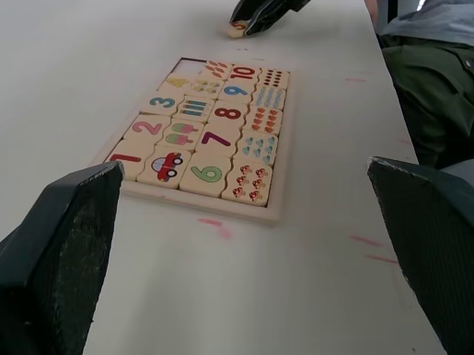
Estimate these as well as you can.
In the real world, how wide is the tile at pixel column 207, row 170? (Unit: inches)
1.0 inches

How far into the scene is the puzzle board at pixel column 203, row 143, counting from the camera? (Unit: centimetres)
26.3 centimetres

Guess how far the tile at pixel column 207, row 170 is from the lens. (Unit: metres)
0.240 metres

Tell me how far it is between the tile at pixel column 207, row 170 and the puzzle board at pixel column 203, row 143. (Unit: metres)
0.028 metres

